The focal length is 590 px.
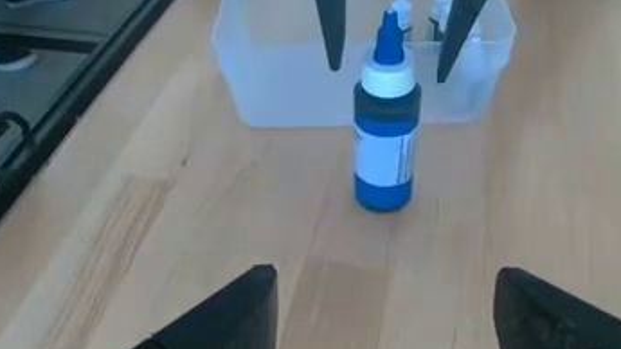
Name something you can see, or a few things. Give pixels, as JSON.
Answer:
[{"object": "clear glossy plastic tray", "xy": [283, 62]}]

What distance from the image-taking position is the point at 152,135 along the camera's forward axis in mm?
403

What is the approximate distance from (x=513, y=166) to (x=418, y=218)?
3.04 inches

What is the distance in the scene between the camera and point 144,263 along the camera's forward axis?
32.4cm

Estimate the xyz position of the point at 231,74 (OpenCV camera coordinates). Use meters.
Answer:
(-0.048, -0.061, 0.364)

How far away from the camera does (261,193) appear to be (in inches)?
14.07

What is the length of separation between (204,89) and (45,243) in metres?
0.160

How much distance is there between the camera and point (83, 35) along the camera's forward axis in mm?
2031

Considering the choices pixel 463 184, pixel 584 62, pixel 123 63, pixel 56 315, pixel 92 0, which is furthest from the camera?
pixel 92 0

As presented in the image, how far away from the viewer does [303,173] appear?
0.367m

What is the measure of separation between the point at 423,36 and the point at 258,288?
0.379m

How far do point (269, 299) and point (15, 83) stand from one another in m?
1.990

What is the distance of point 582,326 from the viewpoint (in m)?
0.076

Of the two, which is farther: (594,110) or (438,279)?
(594,110)

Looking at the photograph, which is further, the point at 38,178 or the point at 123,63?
the point at 123,63

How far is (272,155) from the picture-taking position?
1.249 ft

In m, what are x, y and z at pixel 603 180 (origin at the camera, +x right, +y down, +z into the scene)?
(0.180, 0.004, 0.348)

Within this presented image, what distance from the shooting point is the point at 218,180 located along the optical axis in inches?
14.46
